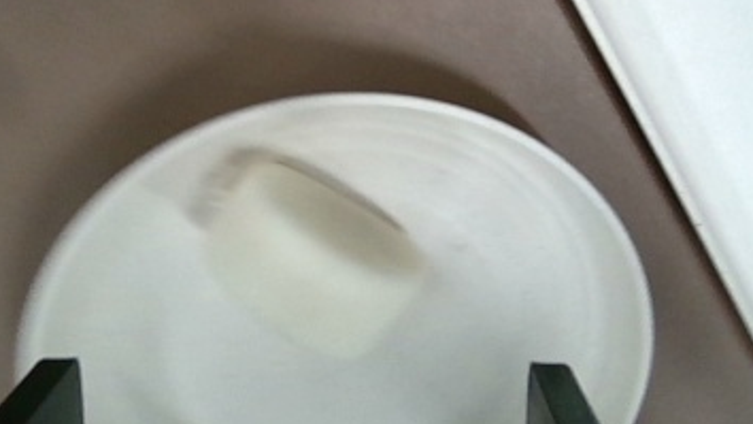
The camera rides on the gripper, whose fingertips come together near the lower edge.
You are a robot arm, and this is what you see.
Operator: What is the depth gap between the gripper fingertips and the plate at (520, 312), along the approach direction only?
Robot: 11.2 cm
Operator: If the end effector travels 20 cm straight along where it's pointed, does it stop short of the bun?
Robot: no
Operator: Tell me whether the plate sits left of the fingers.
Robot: no
